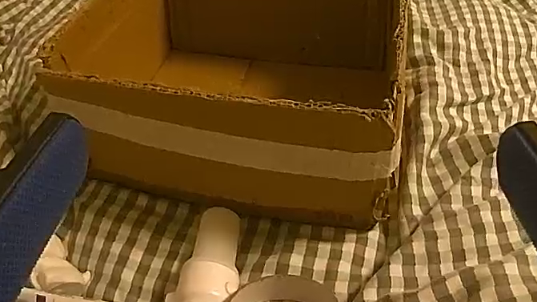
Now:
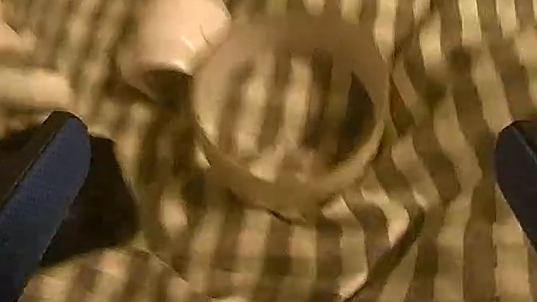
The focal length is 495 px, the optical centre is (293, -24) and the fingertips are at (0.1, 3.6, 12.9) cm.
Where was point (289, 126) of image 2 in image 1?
out of view
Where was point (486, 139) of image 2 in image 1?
out of view
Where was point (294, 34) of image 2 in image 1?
[282, 289]
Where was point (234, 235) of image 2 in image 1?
out of view
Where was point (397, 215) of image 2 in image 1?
out of view
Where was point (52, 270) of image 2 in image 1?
out of view
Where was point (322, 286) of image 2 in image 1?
out of view
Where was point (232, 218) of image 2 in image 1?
out of view
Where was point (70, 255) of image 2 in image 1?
out of view
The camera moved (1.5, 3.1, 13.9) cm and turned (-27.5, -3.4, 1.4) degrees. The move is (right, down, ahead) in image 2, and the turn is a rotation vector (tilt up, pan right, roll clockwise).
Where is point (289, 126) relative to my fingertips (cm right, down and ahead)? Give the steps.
Match in image 1: out of view, so can't triangulate
Depth ~ 21.2 cm
Right of the camera ~ -0.2 cm
Down from the camera ~ 6.6 cm
From the fingertips = (right, down, depth) - fingertips = (-0.2, 6.6, 21.2) - (0.1, 3.6, 12.9) = (-0.3, 3.0, 8.3) cm
If I closed now, would that point be between the fingertips? no
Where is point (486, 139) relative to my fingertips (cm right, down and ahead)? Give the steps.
Match in image 1: out of view, so can't triangulate
Depth ~ 16.1 cm
Right of the camera ~ 6.9 cm
Down from the camera ~ 5.8 cm
From the fingertips = (right, down, depth) - fingertips = (6.9, 5.8, 16.1) - (0.1, 3.6, 12.9) = (6.8, 2.2, 3.2) cm
If I closed now, would that point be between the fingertips? no
